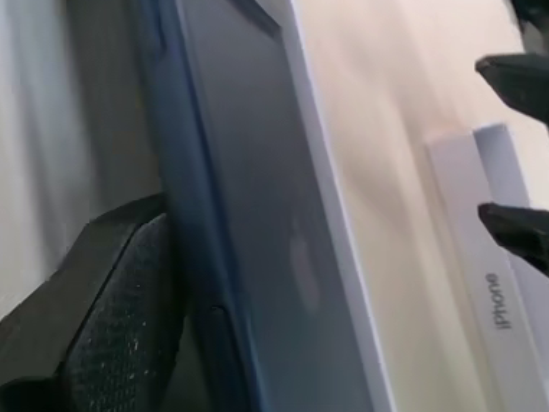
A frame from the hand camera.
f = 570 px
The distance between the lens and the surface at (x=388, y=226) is 241 millimeters.
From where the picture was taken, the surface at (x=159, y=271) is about 83 millimeters away.
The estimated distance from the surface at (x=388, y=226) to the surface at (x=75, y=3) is 159 millimeters.
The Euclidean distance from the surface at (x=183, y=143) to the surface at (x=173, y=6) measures 22 millimeters.
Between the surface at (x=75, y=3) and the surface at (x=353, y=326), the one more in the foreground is the surface at (x=75, y=3).
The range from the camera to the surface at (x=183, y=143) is 86 millimeters.
